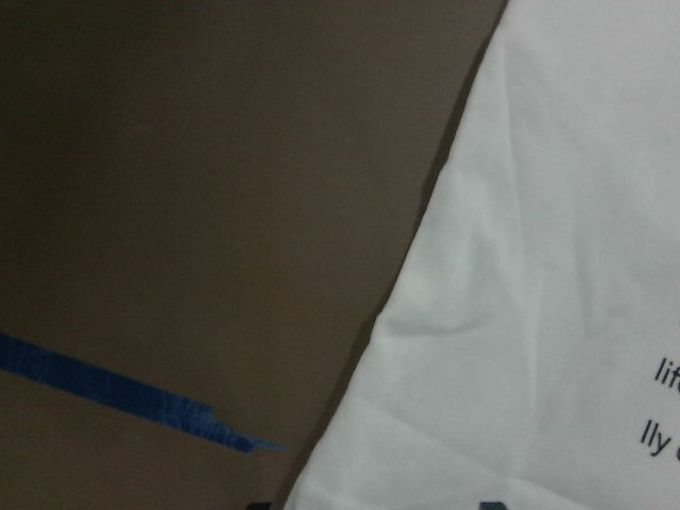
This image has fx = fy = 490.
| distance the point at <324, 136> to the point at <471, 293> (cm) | 7 |
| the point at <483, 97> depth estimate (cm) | 17 |
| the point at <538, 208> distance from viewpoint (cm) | 17 |
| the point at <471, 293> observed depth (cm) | 17 |
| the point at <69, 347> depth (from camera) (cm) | 15 |
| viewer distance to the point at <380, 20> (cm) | 17 |
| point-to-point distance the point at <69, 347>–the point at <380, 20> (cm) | 14 |
